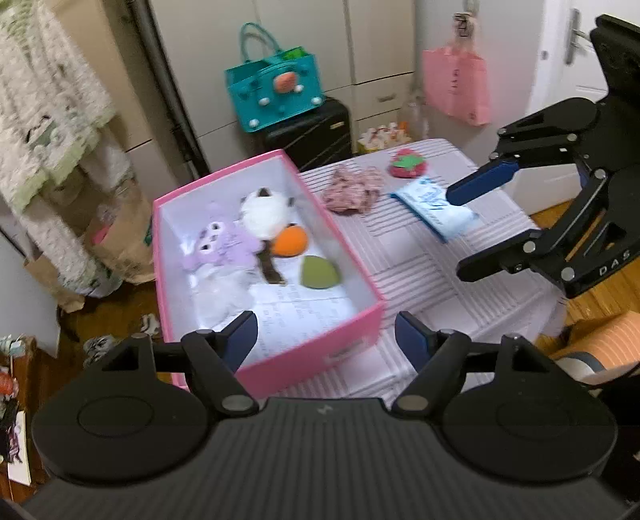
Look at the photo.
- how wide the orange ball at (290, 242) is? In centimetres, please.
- 5.1 centimetres, roughly.
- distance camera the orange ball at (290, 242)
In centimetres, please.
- 41.0 centimetres or so.
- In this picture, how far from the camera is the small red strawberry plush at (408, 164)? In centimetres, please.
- 49.4 centimetres.
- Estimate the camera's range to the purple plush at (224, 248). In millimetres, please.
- I'd estimate 381 millimetres.
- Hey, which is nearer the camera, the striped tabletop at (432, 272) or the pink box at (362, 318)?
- Closer: the pink box
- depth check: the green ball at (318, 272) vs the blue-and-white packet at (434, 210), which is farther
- The blue-and-white packet, by depth.
